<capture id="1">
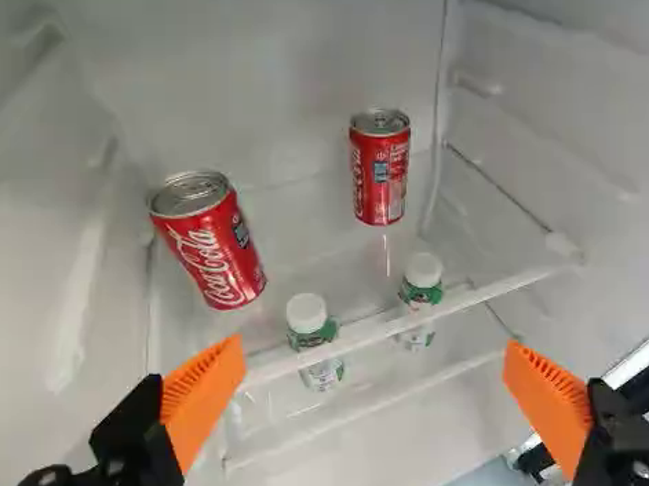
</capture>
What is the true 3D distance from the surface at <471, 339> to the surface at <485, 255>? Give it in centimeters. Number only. 12.5
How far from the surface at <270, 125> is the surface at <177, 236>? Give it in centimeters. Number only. 21.7
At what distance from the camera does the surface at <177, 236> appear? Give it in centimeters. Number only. 23.5
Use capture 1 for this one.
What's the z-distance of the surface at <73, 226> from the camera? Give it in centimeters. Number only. 24.1
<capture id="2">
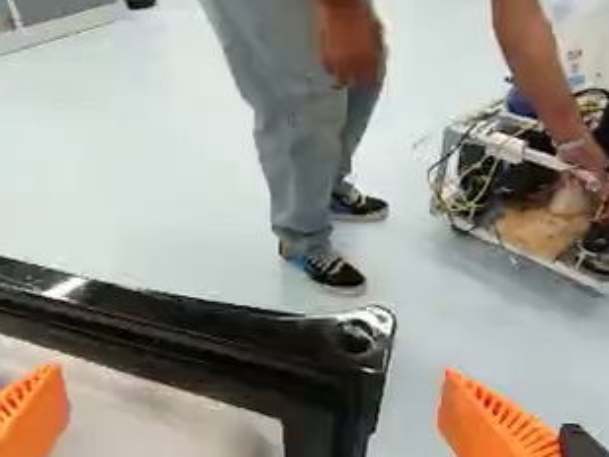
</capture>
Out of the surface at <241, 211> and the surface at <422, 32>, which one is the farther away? surface at <422, 32>
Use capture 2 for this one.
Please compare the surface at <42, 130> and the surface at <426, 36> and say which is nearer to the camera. surface at <42, 130>
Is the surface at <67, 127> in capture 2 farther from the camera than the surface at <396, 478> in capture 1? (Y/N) Y
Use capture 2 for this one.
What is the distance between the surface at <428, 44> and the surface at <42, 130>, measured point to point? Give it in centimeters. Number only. 229.1
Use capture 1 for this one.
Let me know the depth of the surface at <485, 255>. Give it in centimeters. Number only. 43.5
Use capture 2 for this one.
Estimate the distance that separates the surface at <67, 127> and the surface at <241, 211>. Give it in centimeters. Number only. 120.2
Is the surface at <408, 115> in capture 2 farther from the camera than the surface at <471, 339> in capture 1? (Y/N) Y
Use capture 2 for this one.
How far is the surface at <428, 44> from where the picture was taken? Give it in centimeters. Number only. 308.2
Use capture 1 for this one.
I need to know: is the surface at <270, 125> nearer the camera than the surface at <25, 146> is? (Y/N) N
